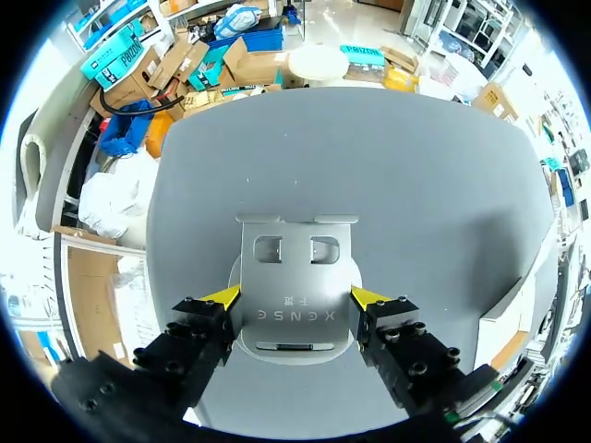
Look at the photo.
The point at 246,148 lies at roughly 24.5 centimetres from the camera.
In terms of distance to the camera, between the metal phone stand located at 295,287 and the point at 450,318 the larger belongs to the point at 450,318.
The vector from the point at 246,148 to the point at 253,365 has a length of 27.8 centimetres.
